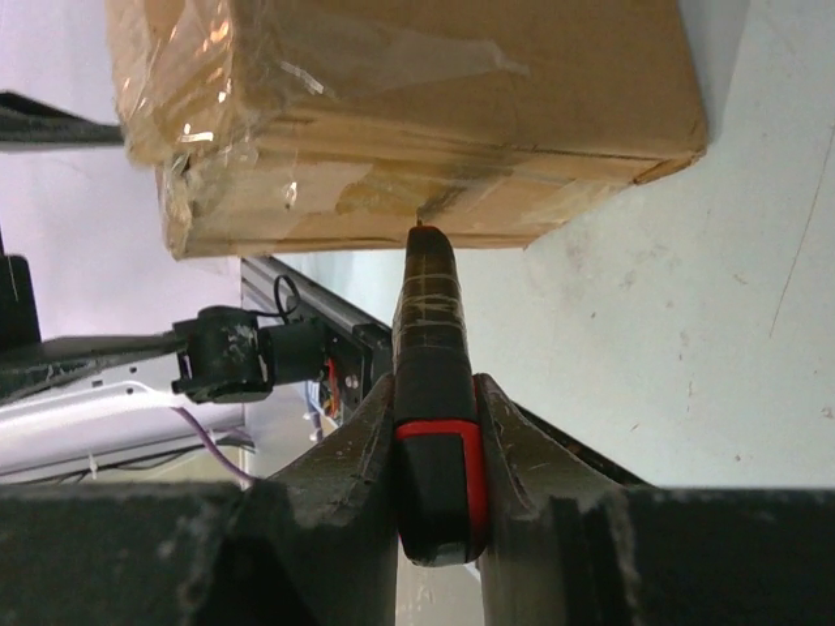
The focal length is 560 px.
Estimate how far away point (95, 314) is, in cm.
75.1
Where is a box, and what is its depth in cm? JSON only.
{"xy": [341, 118], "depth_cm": 15.6}
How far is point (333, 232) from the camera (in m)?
0.236
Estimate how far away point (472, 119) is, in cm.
18.2
